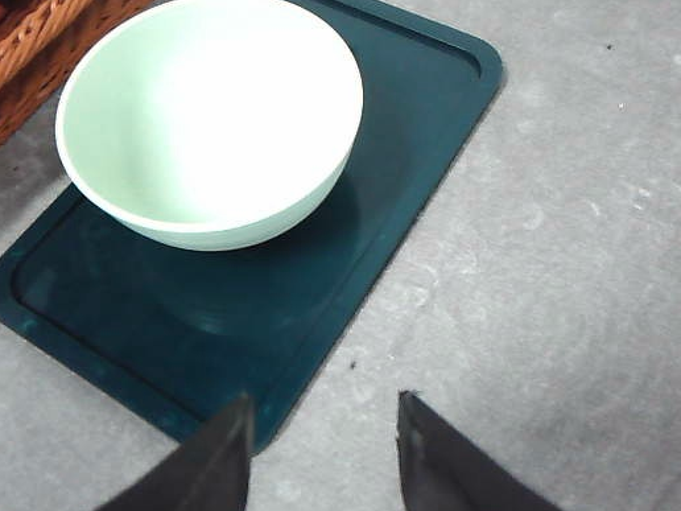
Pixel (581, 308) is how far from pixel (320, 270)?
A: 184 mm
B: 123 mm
B: 123 mm

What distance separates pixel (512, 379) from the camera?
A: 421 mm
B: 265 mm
B: 265 mm

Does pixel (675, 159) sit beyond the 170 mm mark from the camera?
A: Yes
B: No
A: Yes

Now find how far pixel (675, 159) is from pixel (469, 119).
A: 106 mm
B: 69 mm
A: 106 mm

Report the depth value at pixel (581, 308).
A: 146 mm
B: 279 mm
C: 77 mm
B: 279 mm

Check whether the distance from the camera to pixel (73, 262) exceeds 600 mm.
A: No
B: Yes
A: No

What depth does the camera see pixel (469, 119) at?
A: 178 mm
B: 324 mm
B: 324 mm

